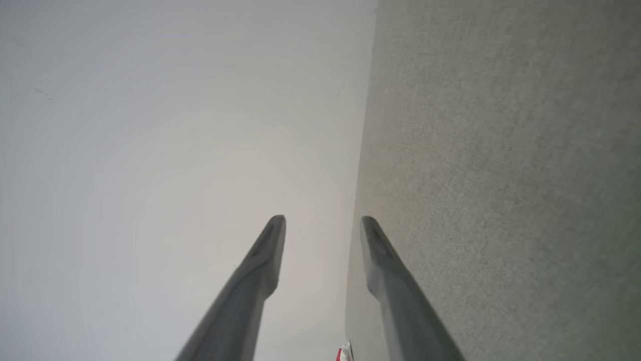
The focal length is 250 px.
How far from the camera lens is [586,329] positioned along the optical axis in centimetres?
9.8

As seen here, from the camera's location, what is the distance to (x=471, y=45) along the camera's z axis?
15.5 cm

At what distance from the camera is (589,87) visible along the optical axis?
0.306 feet

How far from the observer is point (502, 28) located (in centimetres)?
13.2

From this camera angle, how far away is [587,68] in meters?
0.094

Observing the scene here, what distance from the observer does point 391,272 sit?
0.081 m

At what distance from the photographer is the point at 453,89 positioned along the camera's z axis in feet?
0.581

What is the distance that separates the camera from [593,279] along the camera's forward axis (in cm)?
9.6
